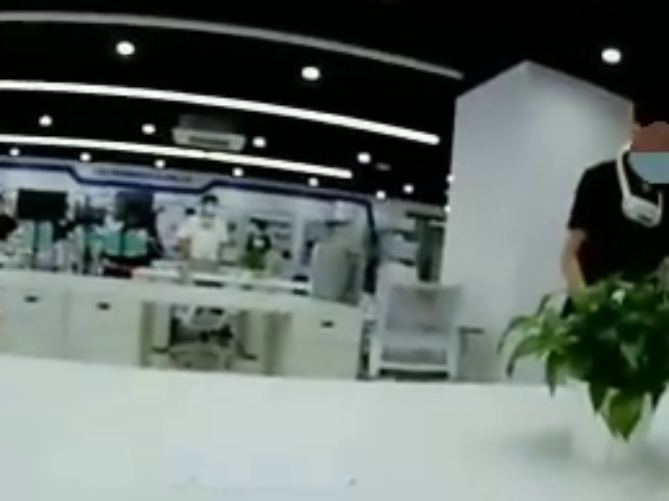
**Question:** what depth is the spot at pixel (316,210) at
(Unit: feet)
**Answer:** The depth is 18.1 feet.

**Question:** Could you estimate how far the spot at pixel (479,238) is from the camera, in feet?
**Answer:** The camera is 11.8 feet from the spot at pixel (479,238).

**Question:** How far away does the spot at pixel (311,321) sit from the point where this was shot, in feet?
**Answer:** I'd say 9.4 feet.

